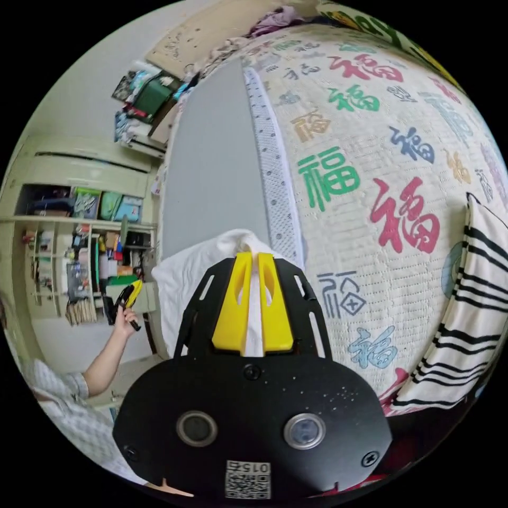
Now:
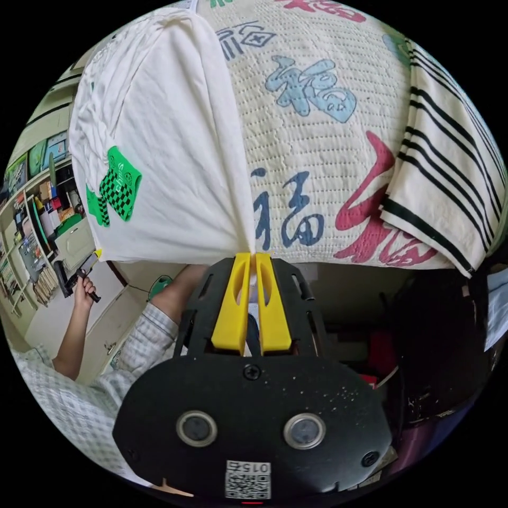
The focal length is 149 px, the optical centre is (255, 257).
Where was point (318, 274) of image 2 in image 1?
hidden
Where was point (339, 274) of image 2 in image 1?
hidden
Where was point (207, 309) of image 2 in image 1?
on the gripper
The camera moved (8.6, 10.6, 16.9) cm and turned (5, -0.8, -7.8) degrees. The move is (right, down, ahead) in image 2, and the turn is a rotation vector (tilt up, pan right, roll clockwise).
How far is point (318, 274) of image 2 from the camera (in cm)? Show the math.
Match in image 1: hidden, so can't triangulate
Depth by eye ≈ 80.0 cm
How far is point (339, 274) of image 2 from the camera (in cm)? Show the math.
Match in image 1: hidden, so can't triangulate
Depth by eye ≈ 76.3 cm
